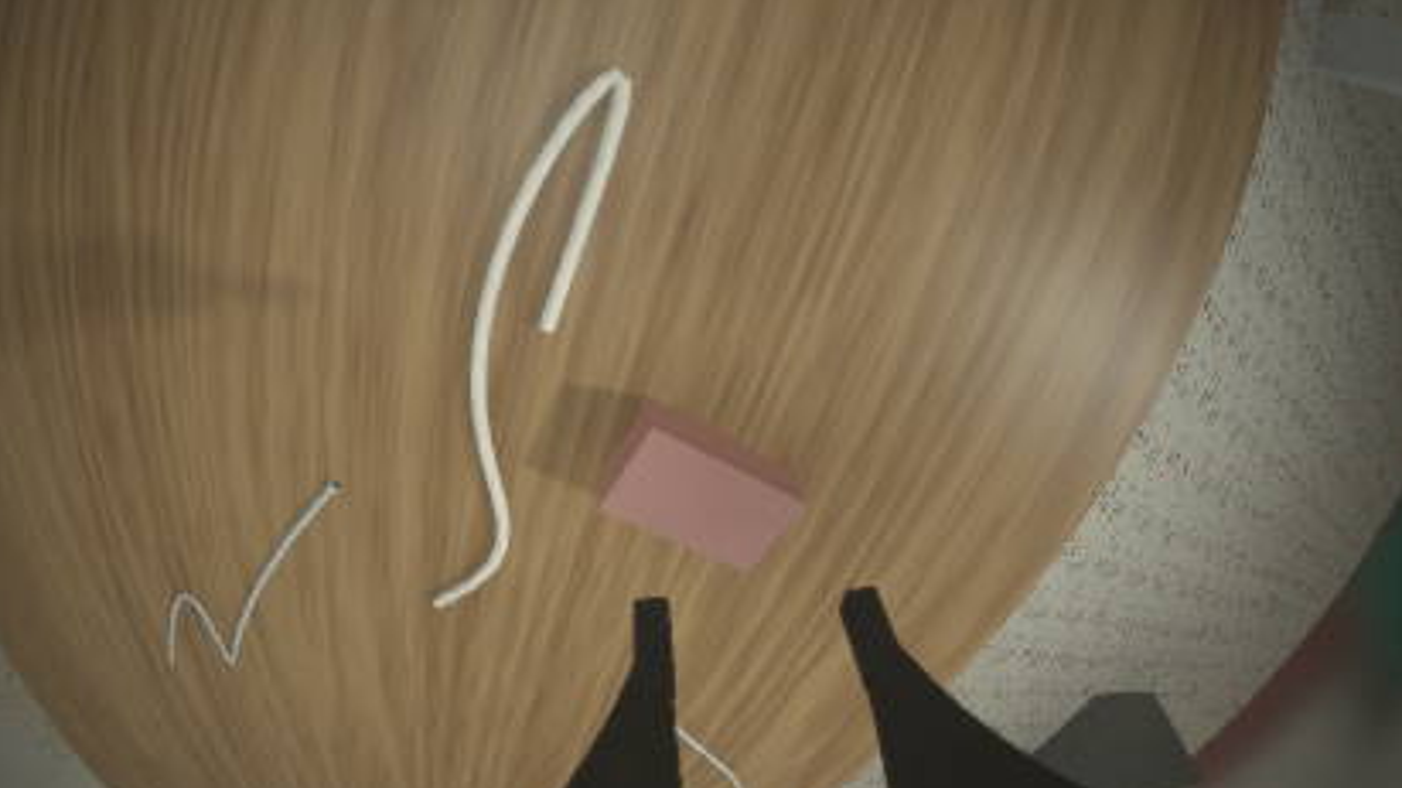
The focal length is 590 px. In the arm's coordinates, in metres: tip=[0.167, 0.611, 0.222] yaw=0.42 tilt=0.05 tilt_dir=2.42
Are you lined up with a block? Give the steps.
Block: at (701, 489)
Going straight down, the gripper lands at: (701, 369)
Error right in the picture ≈ 0.000 m
Error up in the picture ≈ -0.045 m
Picture right, in the arm's axes = (cos(yaw), sin(yaw)) = (cos(0.42), sin(0.42)) = (0.913, 0.408)
Picture up, in the arm's axes = (-sin(yaw), cos(yaw)) = (-0.408, 0.913)
Move = error right × picture right + error up × picture up = 0.000 × (0.913, 0.408) + (-0.045) × (-0.408, 0.913) = (0.018, -0.041) m
Goal = tip + move = (0.167, 0.611) + (0.018, -0.041) = (0.185, 0.570) m
Length of the move = √(0.018² + (-0.041)²) = 0.045 m
Lined up (within 0.02 m)? 0.045 ≥ 0.02, so no
